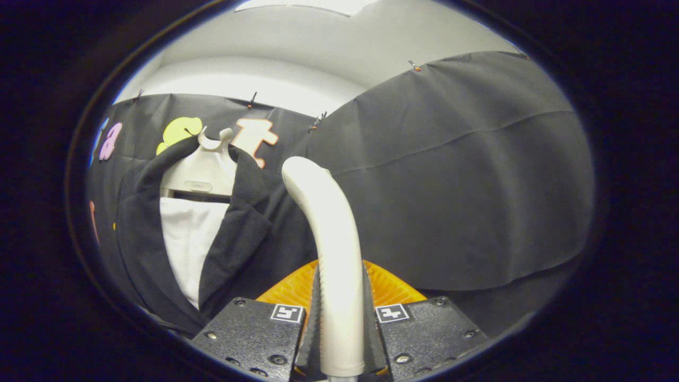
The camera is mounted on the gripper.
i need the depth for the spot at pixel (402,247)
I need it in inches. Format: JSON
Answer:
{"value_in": 13.2}
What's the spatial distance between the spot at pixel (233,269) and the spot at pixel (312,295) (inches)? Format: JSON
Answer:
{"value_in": 4.5}
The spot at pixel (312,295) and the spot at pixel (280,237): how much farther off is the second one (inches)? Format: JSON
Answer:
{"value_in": 4.3}
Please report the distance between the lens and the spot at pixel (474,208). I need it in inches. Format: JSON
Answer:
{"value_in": 9.4}
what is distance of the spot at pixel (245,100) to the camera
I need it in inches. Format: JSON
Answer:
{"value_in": 21.5}
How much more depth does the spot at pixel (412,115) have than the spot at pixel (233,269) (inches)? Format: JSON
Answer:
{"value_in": 8.6}
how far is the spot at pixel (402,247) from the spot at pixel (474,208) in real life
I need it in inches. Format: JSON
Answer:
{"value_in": 7.0}
